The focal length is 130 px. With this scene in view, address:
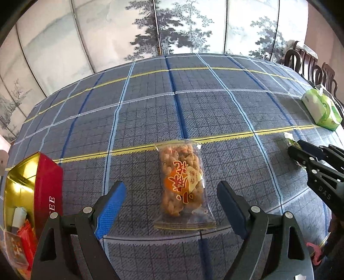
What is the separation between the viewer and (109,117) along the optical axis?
20.4 cm

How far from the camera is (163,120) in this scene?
0.189 m

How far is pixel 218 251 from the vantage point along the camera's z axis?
3.60 inches

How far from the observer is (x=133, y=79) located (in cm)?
27.6

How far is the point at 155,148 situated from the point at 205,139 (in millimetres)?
63

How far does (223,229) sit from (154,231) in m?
0.067

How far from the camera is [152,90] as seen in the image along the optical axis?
235 millimetres

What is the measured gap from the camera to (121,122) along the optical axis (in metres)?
0.194

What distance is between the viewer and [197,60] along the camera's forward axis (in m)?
0.318

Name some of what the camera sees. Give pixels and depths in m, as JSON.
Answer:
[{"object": "orange label", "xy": [183, 184], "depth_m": 0.113}]

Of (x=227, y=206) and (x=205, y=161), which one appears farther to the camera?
(x=205, y=161)

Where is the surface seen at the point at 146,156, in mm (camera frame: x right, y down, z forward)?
(-31, 12, 157)

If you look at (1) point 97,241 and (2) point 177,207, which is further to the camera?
(2) point 177,207

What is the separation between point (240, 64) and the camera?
306 millimetres

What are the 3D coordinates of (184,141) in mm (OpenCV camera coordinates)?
(15, -6, 161)

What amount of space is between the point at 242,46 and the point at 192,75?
91.5cm

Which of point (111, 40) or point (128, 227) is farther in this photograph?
point (111, 40)

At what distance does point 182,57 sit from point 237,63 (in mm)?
171
